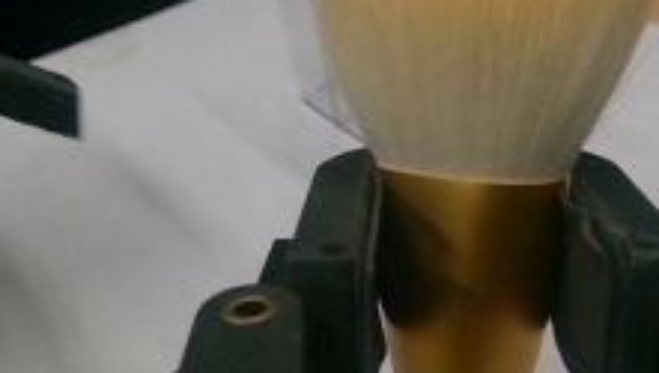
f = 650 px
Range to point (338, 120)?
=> Point (338, 120) sits 37.2 cm from the camera.
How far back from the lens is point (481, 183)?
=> From the viewpoint of this photo, point (481, 183) is 7.9 cm away.
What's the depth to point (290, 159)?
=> Point (290, 159) lies at roughly 35.8 cm from the camera.
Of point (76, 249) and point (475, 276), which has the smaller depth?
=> Between point (475, 276) and point (76, 249), the nearer to the camera turns out to be point (475, 276).
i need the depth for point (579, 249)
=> The distance from the camera to point (579, 249) is 7.8 cm.
